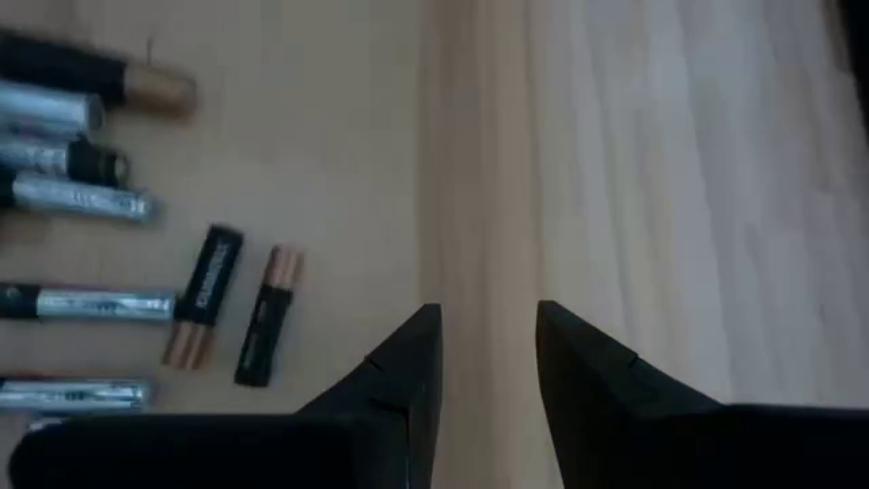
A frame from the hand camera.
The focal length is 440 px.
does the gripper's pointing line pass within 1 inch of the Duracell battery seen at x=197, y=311 No
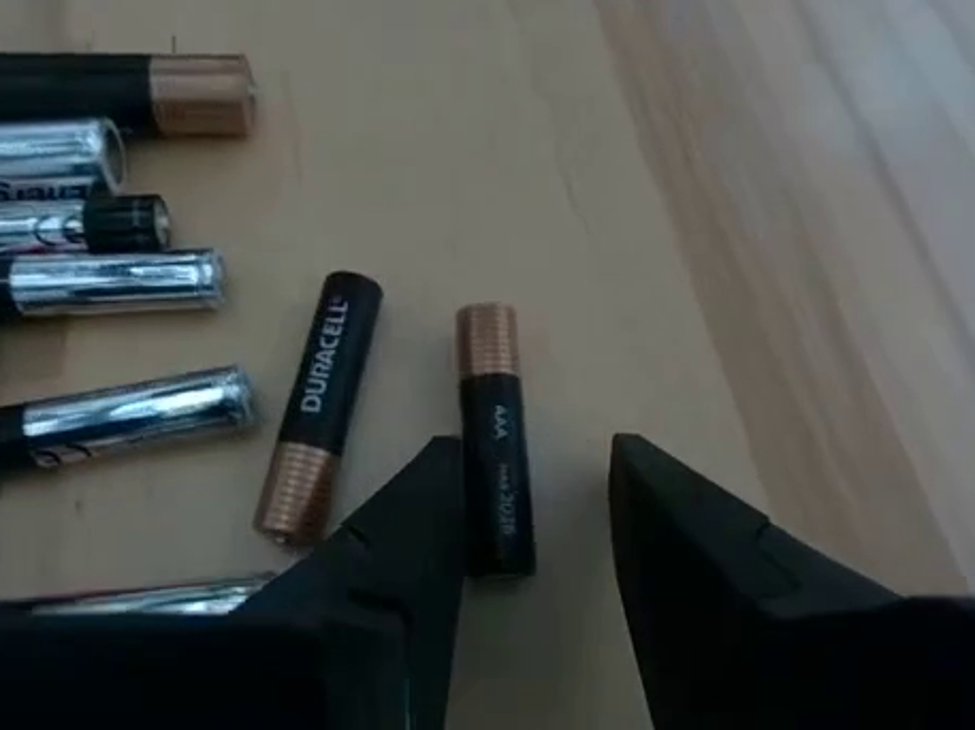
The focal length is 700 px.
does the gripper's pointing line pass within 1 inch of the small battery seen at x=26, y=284 No
